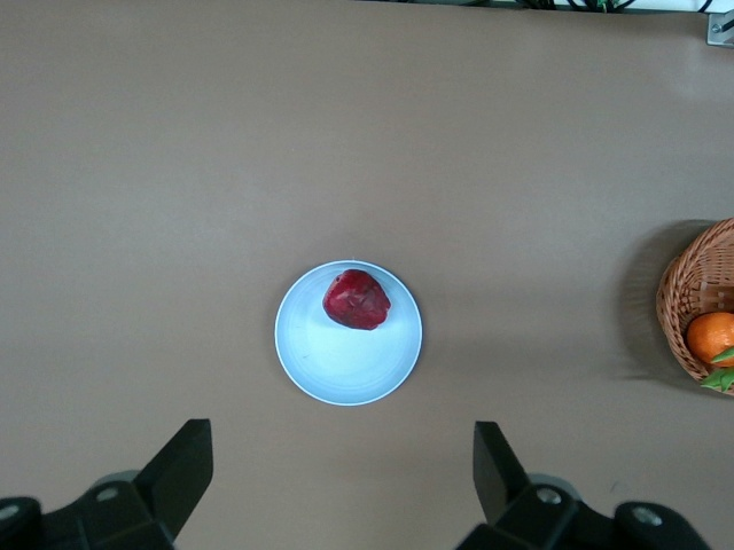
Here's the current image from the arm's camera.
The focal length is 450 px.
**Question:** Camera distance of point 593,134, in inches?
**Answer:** 24.6 inches

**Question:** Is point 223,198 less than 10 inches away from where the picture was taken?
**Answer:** nope

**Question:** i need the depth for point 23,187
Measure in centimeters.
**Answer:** 59.7 centimeters

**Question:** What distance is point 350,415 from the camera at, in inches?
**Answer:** 25.0 inches

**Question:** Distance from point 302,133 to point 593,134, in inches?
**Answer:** 16.1 inches

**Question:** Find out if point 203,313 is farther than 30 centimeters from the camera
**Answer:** yep

